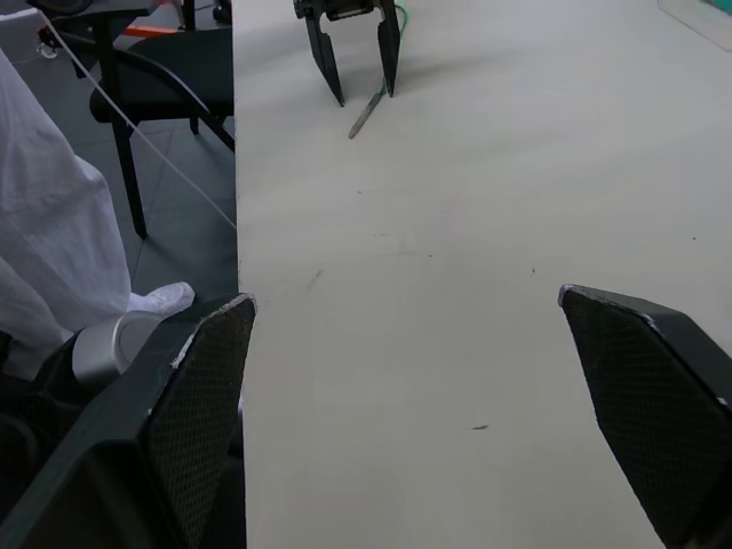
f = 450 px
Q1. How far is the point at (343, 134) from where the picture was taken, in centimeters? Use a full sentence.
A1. The distance between the lens and the point at (343, 134) is 34.2 cm.

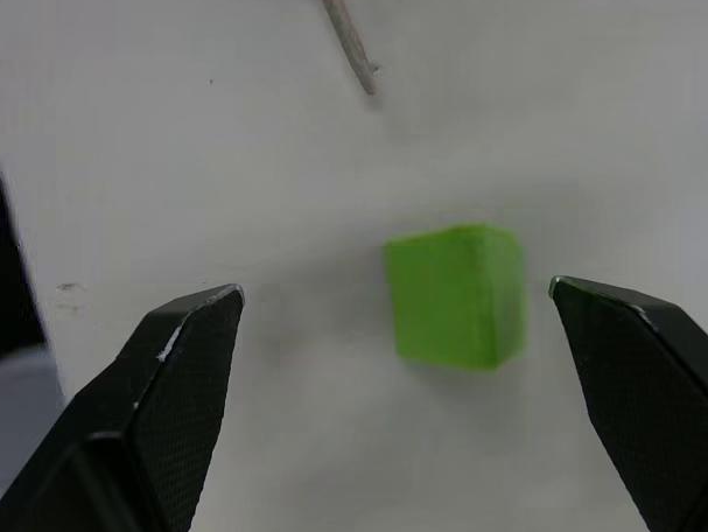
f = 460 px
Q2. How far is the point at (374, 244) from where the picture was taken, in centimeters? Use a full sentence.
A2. The distance between the lens and the point at (374, 244) is 11.5 cm.

